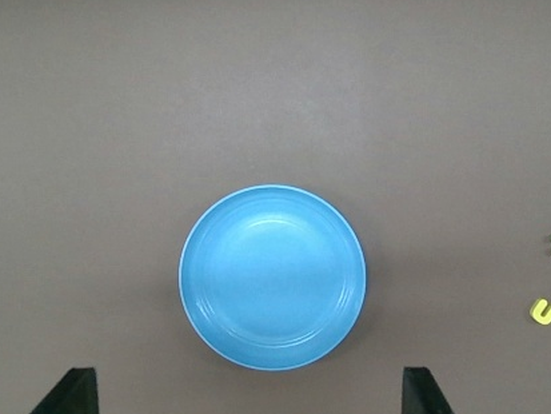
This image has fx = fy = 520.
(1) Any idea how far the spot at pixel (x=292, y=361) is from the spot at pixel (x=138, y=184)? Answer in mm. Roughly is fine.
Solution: 254
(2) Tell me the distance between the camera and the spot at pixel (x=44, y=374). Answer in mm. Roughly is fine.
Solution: 590
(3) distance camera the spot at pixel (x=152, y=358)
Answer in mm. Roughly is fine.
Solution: 584
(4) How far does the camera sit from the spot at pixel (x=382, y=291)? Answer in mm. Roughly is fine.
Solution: 570
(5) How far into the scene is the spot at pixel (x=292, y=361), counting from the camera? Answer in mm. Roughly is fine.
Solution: 556
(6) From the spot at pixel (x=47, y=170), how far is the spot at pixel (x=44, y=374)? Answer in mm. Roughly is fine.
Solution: 229
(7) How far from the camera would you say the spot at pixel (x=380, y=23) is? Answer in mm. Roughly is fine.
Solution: 553
